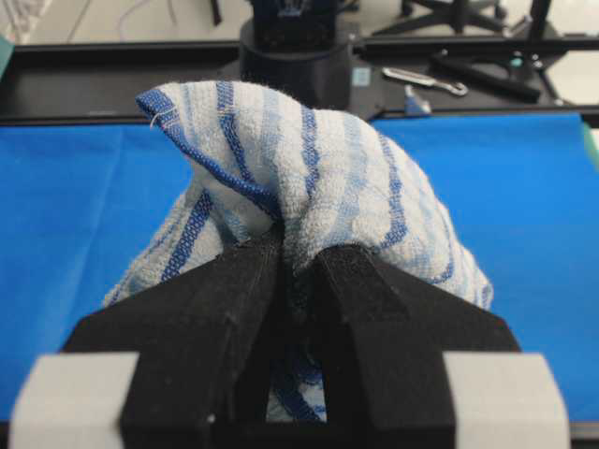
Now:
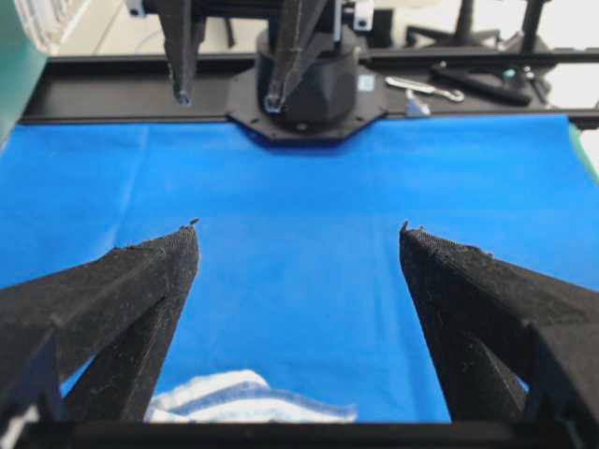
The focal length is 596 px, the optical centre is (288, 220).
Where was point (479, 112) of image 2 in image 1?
[484, 110]
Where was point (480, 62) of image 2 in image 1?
[484, 49]
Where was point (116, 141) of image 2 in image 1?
[89, 146]
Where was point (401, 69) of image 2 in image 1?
[398, 58]
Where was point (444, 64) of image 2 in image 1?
[445, 52]
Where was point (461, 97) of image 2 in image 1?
[465, 91]
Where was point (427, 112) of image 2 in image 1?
[427, 111]
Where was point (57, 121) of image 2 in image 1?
[26, 122]
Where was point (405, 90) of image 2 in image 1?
[404, 85]
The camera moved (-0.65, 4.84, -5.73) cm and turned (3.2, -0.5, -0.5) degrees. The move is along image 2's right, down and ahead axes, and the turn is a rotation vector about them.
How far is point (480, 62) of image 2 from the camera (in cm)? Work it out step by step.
In image 1: (484, 49)
Lens distortion: small
With the camera's turn undone = (484, 49) rotated by (-3.2, 0.5, 0.5) degrees = (488, 86)
Disparity in y = 86 - 62 = 24 px
Pixels from centre = 86 - 220 = -134 px
Depth = (focal length * move down - pixels from centre * move ahead) / disparity = (596 * 4.84 - (-134) * (-5.73)) / 24 = (2884.64 - 767.82) / 24 = 2116.82 / 24 = 88.2 cm
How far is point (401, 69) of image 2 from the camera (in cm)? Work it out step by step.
In image 1: (398, 58)
Lens distortion: small
With the camera's turn undone = (398, 58) rotated by (-3.2, 0.5, 0.5) degrees = (403, 94)
Disparity in y = 94 - 69 = 25 px
Pixels from centre = 94 - 220 = -126 px
Depth = (focal length * move down - pixels from centre * move ahead) / disparity = (596 * 4.84 - (-126) * (-5.73)) / 25 = (2884.64 - 721.98) / 25 = 2162.66 / 25 = 86.5 cm
